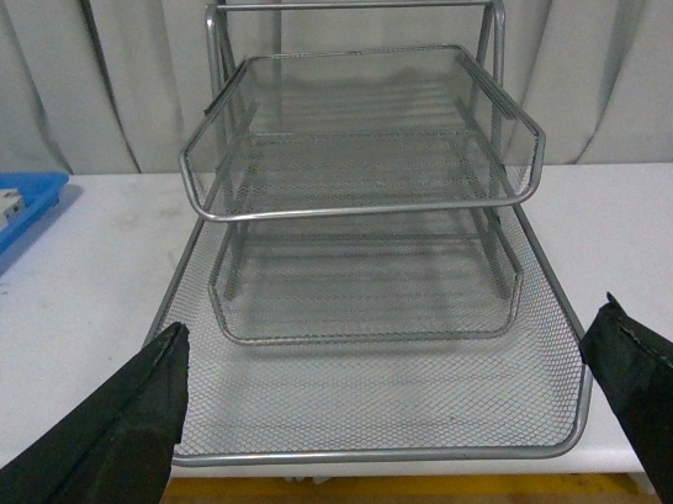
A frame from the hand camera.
The rack at pixel [361, 210] lies roughly 9 in from the fingertips.
